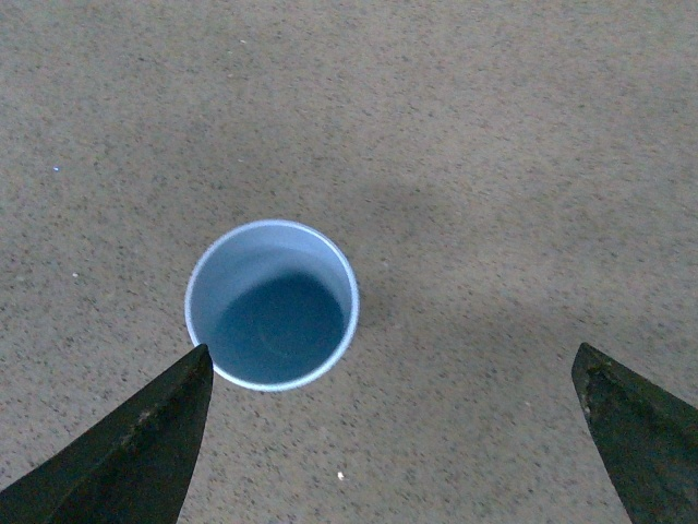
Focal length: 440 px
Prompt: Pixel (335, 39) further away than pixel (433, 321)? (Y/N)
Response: Y

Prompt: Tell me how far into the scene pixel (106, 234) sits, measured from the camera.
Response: 0.306m

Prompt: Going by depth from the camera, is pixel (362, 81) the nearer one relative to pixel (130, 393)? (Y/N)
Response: N

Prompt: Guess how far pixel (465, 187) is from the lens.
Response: 0.327m

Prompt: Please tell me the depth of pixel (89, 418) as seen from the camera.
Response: 0.272m

